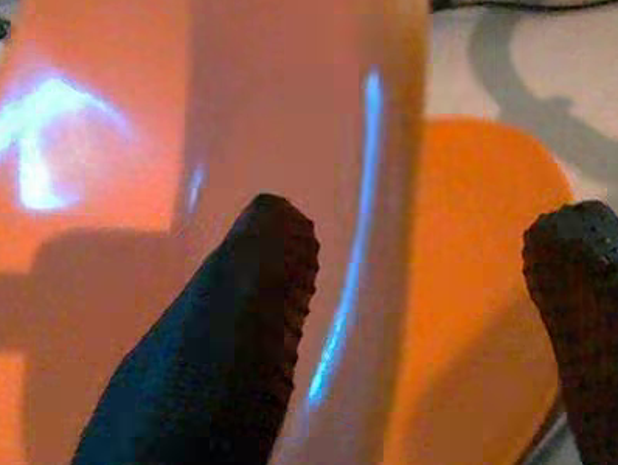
The distance between the lens and the spot at (x=485, y=48) is 16.1 inches.
Taking depth into account, the spot at (x=114, y=62) and the spot at (x=148, y=338) are 5.9 inches apart.
The distance between the camera and the spot at (x=277, y=330) comes out to 3.1 inches.
In this image, the depth of the spot at (x=598, y=232) is roughly 3.4 inches.
From where the picture was taken, the spot at (x=578, y=353) is about 3.3 inches away.
The spot at (x=612, y=445) and the spot at (x=114, y=62) differ in depth, and the closer of them is the spot at (x=612, y=445).
The scene depth at the spot at (x=148, y=338) is 2.9 inches.
